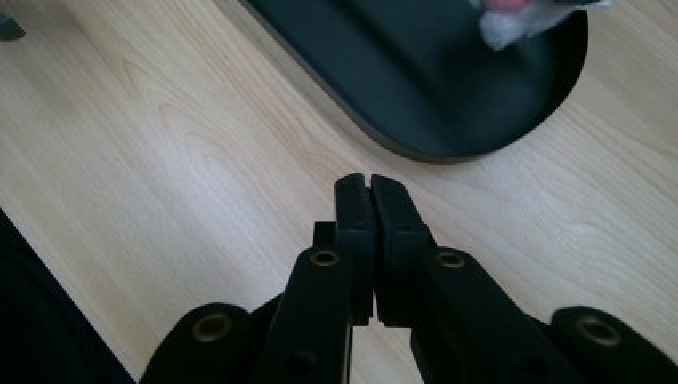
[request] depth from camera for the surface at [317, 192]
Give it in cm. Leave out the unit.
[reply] 23.6
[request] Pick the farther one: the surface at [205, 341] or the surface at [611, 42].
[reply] surface at [611, 42]
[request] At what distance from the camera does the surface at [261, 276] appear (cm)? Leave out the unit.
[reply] 23.4
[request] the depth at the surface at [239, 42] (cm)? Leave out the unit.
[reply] 25.0
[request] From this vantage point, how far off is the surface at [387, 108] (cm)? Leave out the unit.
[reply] 23.6
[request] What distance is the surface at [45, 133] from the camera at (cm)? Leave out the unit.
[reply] 25.6
